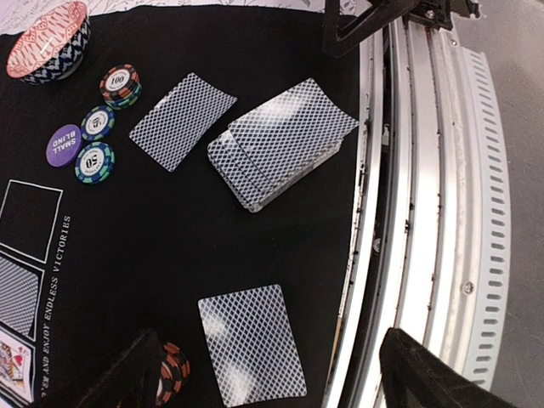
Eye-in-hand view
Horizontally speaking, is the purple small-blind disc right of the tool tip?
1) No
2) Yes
1
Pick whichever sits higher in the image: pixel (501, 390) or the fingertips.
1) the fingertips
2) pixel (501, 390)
1
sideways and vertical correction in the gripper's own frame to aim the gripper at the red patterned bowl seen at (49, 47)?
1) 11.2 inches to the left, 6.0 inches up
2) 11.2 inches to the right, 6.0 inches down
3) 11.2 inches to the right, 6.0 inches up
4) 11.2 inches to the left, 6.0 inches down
1
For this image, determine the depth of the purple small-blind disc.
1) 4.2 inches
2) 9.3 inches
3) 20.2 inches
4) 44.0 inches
2
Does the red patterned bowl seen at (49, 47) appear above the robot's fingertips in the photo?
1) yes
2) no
1
